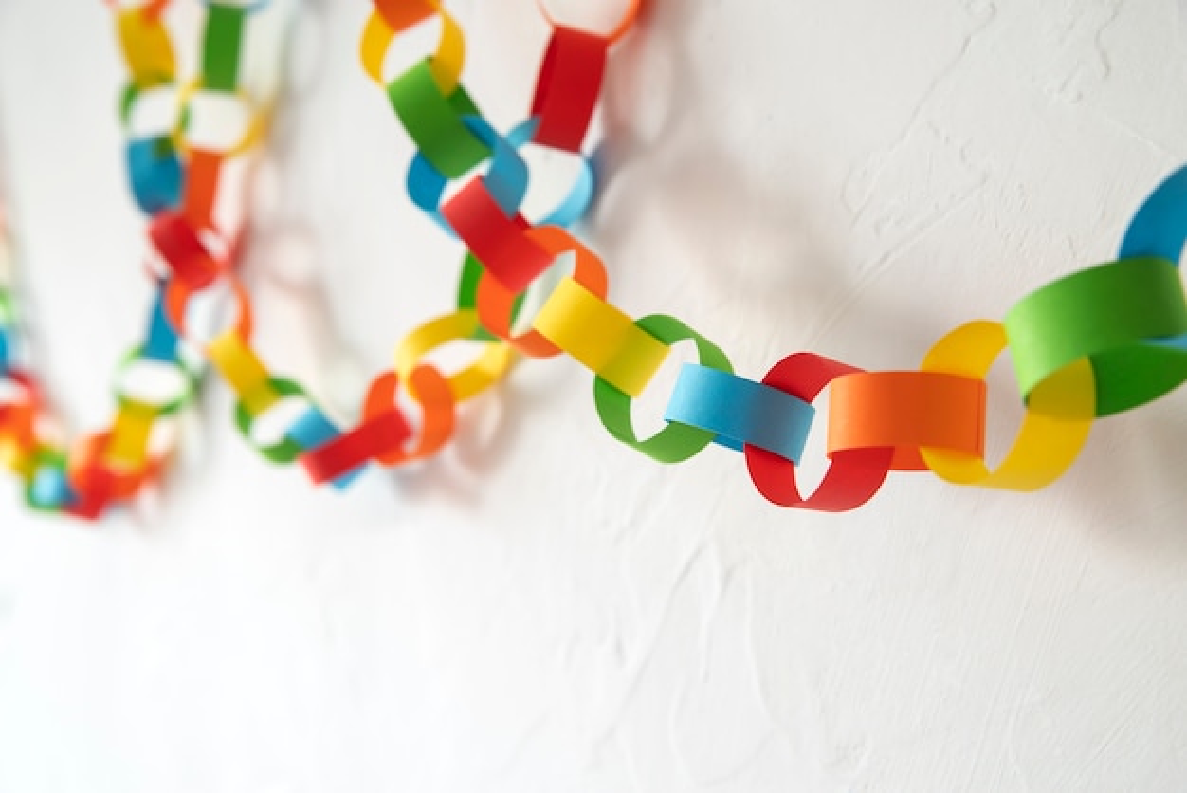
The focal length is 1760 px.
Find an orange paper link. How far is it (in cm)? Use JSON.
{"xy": [907, 414], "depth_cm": 65.2}
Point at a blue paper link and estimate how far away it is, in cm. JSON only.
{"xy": [740, 410], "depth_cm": 69.4}
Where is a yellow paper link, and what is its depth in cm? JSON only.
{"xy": [1038, 427], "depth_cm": 65.9}
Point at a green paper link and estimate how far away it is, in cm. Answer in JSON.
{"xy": [674, 433], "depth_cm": 73.9}
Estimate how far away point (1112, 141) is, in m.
0.68
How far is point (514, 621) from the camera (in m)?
0.91
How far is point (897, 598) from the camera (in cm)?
73.9
